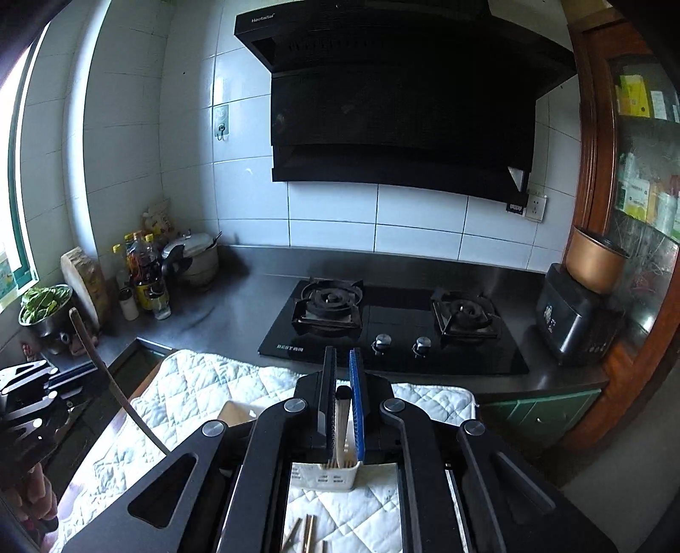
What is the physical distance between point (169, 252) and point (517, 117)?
1.305 meters

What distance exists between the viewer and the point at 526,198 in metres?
0.705

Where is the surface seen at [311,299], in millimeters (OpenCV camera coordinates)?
(-85, 29, 802)

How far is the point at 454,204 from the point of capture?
84.2 cm

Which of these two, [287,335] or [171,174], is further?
[171,174]

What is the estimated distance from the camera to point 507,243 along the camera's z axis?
0.863 meters

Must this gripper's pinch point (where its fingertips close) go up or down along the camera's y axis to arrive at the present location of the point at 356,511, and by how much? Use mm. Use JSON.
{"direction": "down", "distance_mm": 306}

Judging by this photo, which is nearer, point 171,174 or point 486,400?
point 486,400

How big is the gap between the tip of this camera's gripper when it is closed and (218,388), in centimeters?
49.8

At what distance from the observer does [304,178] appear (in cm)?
82.2

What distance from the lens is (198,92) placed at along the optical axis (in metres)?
0.741

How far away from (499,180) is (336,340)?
2.445 feet

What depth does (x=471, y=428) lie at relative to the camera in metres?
0.065

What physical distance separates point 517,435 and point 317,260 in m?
0.963

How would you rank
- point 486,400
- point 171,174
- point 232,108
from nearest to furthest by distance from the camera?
point 486,400
point 232,108
point 171,174

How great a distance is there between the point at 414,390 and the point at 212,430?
0.531 metres

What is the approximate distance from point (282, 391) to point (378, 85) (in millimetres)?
872

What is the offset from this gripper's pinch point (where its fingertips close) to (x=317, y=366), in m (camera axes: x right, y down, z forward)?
(-0.054, 0.150, 0.493)

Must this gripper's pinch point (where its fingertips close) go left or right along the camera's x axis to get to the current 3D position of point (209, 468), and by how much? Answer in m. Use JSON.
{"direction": "left", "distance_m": 0.034}

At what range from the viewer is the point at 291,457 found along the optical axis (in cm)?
6.5

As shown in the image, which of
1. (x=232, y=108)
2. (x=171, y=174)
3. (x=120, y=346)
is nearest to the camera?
(x=120, y=346)

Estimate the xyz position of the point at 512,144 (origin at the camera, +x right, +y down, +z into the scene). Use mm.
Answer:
(568, -474, 617)

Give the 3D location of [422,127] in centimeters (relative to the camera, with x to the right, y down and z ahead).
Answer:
(25.5, -49.5, 65.9)

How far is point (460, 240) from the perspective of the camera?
0.899m

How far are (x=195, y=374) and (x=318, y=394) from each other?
0.582 meters

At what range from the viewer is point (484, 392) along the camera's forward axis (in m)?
0.528
